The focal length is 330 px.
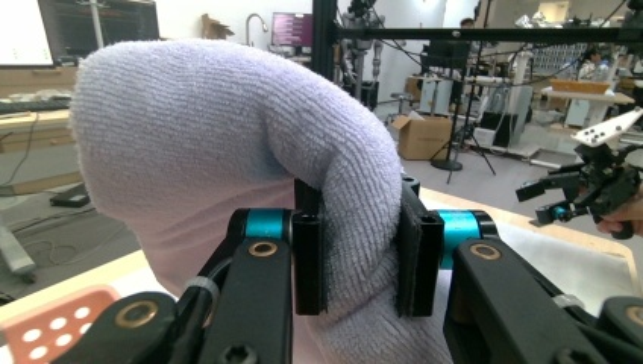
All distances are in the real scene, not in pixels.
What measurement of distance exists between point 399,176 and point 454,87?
159.75 inches

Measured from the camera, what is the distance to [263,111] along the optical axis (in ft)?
0.280

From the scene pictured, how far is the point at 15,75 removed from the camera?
161.8 cm

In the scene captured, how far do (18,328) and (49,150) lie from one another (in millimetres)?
1890

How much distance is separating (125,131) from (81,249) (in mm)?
1822

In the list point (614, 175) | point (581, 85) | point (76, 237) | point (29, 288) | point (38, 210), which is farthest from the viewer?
point (581, 85)

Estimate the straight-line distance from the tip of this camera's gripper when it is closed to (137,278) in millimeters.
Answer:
388

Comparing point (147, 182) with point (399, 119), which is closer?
point (147, 182)

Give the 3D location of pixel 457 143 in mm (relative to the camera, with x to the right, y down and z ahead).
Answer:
(1244, -356, 3020)

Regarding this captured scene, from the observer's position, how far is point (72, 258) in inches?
57.63

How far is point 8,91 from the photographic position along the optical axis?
5.258ft

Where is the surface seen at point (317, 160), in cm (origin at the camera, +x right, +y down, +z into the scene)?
(-0.1, -0.6, 8.5)

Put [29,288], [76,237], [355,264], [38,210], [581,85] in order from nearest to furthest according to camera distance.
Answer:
[355,264], [29,288], [76,237], [38,210], [581,85]

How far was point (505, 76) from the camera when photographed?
366.2cm

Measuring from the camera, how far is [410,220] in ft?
0.259

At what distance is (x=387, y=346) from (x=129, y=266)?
0.445 metres

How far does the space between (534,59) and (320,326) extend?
164.12 inches

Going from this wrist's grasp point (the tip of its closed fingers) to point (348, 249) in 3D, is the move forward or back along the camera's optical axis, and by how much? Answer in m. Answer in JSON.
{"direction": "back", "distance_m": 0.032}

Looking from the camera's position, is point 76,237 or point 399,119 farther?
point 399,119

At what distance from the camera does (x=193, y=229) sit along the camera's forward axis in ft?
0.341

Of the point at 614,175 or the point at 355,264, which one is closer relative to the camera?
the point at 355,264

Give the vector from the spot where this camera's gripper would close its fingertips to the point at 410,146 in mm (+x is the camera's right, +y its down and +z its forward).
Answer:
(788, -330, 2859)

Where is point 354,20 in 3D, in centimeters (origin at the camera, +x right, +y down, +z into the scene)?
(13.5, -67.4, 136.8)

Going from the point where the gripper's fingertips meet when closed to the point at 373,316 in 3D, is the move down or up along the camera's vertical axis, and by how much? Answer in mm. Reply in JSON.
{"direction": "down", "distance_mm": 26}

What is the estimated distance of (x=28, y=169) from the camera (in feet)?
5.348

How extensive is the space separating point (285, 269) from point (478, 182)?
278.5 cm

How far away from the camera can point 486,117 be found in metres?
3.288
